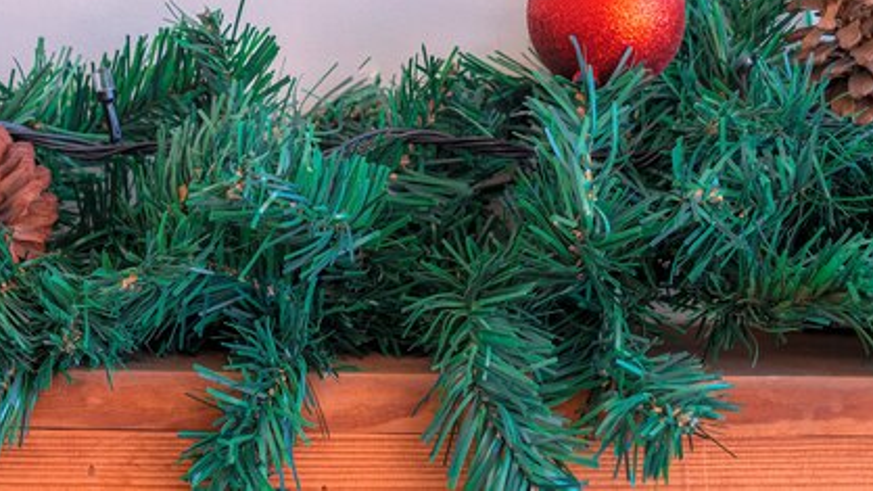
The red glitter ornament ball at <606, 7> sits 0.65 m from the camera.
